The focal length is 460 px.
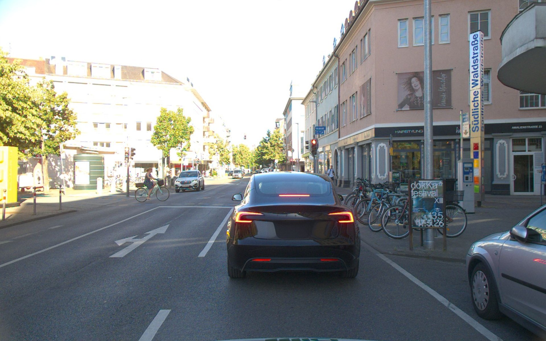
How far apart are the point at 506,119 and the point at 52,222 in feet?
74.4

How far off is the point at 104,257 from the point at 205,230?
3.61 metres

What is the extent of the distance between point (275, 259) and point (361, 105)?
2639cm

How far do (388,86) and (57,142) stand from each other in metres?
23.4

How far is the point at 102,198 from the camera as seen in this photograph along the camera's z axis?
27312 mm

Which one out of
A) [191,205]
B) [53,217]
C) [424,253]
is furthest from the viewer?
[191,205]

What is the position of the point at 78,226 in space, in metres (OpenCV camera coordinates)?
(-5.76, 1.62, 13.28)

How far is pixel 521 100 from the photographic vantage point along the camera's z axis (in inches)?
987

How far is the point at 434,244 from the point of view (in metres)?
8.53

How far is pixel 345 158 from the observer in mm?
37408

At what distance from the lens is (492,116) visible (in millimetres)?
25411

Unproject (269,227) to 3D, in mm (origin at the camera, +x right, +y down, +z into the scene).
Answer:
(-104, 717, 5753)

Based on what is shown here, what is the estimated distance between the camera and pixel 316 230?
5.67 meters

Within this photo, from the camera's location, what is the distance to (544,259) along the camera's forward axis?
12.6ft

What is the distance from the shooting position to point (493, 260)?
4.66 m

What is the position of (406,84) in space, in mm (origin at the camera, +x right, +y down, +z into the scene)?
(7544, -4624, 26864)

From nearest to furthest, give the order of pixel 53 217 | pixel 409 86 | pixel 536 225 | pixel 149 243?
pixel 536 225, pixel 149 243, pixel 53 217, pixel 409 86

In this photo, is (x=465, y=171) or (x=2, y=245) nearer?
(x=2, y=245)

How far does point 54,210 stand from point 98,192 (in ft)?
40.6

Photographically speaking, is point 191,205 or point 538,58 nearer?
point 538,58

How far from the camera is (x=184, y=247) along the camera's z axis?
899 cm

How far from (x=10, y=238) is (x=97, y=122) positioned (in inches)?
2834

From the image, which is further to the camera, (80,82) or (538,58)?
(80,82)
